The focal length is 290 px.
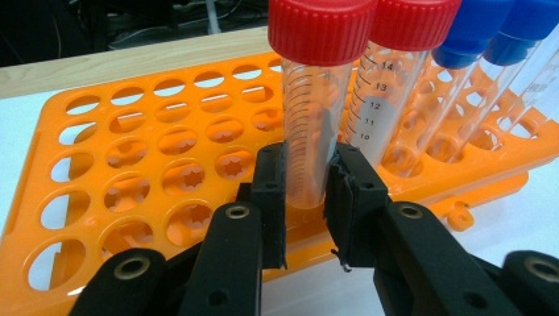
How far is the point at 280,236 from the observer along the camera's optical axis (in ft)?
0.256

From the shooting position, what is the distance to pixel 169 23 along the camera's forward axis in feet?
4.485

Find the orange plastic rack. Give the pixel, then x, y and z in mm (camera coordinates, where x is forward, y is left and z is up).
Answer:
(132,171), at (123, 63, -6)

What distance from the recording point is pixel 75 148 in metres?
0.131

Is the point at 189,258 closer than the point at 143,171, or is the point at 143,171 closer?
the point at 189,258

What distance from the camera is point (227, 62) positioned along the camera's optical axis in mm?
176

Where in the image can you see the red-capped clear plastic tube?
[315, 112]

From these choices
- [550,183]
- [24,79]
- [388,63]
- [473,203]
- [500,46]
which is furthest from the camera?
[24,79]

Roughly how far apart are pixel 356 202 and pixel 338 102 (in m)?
0.027

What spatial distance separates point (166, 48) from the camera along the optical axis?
1.059 feet

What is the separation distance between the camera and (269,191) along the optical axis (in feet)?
0.242

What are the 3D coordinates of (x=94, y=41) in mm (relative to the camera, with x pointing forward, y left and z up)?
(1324, 864, 547)

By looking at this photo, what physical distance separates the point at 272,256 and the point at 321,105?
44 mm

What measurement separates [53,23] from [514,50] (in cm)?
137.2

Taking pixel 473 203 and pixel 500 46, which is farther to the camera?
pixel 473 203

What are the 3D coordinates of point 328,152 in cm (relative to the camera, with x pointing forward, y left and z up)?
(7.7, -1.3, 0.2)

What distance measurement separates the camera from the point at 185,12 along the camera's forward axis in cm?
179.5

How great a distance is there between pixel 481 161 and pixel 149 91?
170mm

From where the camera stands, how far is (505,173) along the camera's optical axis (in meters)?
0.126
